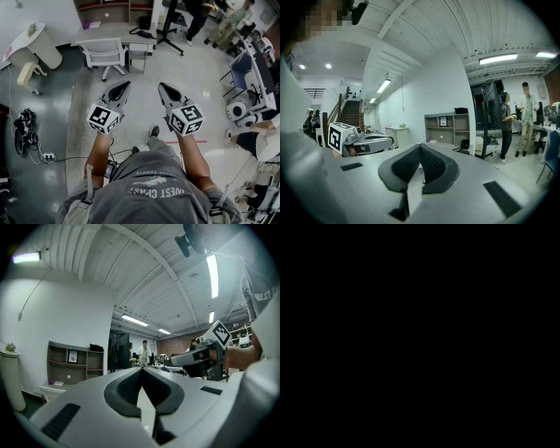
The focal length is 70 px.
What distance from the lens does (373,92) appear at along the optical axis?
10.158 ft

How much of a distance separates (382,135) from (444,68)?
1.600 meters

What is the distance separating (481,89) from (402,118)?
4.104 metres

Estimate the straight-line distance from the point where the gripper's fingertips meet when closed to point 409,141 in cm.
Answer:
206.7

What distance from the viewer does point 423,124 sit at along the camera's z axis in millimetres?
1616

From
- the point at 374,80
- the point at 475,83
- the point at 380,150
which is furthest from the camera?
the point at 475,83

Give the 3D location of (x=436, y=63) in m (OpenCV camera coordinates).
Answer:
(0.368, -1.173, 1.368)

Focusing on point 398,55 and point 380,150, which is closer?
point 380,150

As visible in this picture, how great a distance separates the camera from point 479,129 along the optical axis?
2.756 metres

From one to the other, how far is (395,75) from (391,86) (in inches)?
29.97

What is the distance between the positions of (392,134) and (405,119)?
24.57 inches

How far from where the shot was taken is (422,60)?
1.619 meters

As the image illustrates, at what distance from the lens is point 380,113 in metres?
3.922

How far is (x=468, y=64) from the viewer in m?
1.437

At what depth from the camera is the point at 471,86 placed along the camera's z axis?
9.467 ft

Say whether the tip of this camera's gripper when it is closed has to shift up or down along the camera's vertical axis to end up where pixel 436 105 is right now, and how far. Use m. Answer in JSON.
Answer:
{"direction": "up", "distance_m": 0.203}

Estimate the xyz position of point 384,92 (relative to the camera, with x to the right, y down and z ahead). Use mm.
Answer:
(-2038, -1120, 3409)

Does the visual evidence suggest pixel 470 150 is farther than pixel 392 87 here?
No

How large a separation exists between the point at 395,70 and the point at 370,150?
2420mm

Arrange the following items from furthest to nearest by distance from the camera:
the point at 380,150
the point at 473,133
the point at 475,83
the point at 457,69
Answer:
the point at 475,83
the point at 457,69
the point at 473,133
the point at 380,150

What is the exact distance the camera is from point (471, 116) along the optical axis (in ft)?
3.102

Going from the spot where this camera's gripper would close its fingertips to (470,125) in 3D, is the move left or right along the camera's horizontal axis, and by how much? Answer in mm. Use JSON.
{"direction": "right", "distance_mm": 768}

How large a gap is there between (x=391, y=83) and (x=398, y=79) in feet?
1.561

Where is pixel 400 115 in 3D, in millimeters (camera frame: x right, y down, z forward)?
(-718, 109, 2295)

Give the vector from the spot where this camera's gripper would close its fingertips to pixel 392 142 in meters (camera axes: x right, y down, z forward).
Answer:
(-0.071, 0.029, 0.058)

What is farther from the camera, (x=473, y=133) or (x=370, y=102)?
(x=370, y=102)

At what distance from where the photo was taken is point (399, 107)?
7.734 feet
